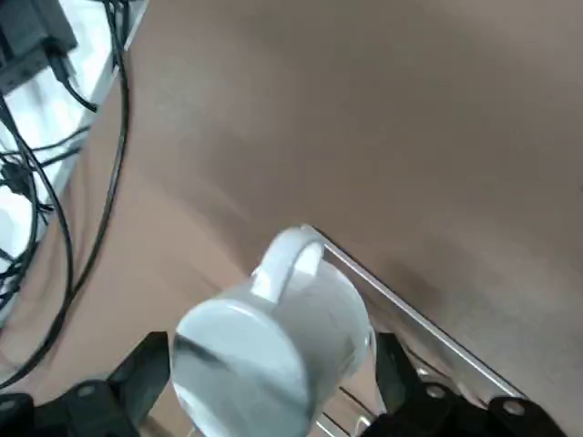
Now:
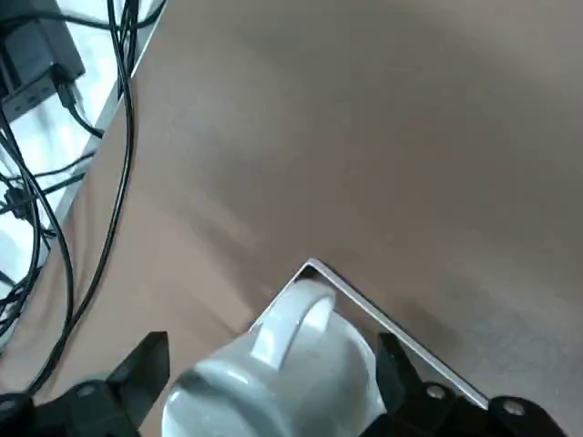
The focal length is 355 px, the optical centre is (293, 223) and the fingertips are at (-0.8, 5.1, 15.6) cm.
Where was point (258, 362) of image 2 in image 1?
[259, 298]
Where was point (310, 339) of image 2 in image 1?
[304, 281]
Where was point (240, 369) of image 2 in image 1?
[243, 305]
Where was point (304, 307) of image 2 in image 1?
[296, 249]
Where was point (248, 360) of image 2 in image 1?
[249, 296]
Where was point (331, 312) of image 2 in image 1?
[320, 259]
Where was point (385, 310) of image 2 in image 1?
[373, 271]
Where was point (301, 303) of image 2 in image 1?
[292, 245]
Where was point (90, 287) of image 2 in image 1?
[90, 256]
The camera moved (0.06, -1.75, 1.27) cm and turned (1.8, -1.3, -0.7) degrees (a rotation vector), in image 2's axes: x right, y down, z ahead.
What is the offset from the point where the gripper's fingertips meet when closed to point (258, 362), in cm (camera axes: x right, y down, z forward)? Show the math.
Same point in image 1: (259, 298)
Lens distortion: small
Without the rotation = (259, 298) rotated by (-1.8, 1.3, 0.7) degrees = (266, 309)
Parallax in y = 309 − 362 = -53 px
Pixels from centre = 309 − 223 = 86 px
Depth = (focal length × move down − pixels from centre × move ahead) ÷ parallax = (355 × (-1.75) − 86 × 1.27) ÷ (-53) = (-621.25 − 109.22) ÷ (-53) = -730.47 ÷ (-53) = 13.8 cm
Right of the camera = (x − centre x) × depth ÷ focal length = (258 − 293) × 13.8 ÷ 355 = -1.4 cm
Down from the camera = (y − centre y) × depth ÷ focal length = (362 − 223) × 13.8 ÷ 355 = 5.4 cm
From the fingertips = (right, down, depth) − fingertips = (-1.4, 5.4, 13.8) − (-0.8, 5.1, 15.6) = (-0.6, 0.3, -1.8) cm
If I closed now, would that point be between the fingertips? yes
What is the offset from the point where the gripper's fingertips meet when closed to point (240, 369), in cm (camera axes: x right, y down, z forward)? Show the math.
Same point in image 1: (243, 305)
Lens distortion: small
Without the rotation = (243, 305) rotated by (-1.8, 1.3, 0.7) degrees = (250, 316)
Parallax in y = 316 − 369 = -53 px
Pixels from centre = 316 − 223 = 93 px
Depth = (focal length × move down − pixels from centre × move ahead) ÷ parallax = (355 × (-1.75) − 93 × 1.27) ÷ (-53) = (-621.25 − 118.11) ÷ (-53) = -739.36 ÷ (-53) = 14.0 cm
Right of the camera = (x − centre x) × depth ÷ focal length = (240 − 293) × 14.0 ÷ 355 = -2.1 cm
Down from the camera = (y − centre y) × depth ÷ focal length = (369 − 223) × 14.0 ÷ 355 = 5.8 cm
From the fingertips = (right, down, depth) − fingertips = (-2.1, 5.8, 14.0) − (-0.8, 5.1, 15.6) = (-1.3, 0.7, -1.6) cm
If I closed now, would that point be between the fingertips? yes
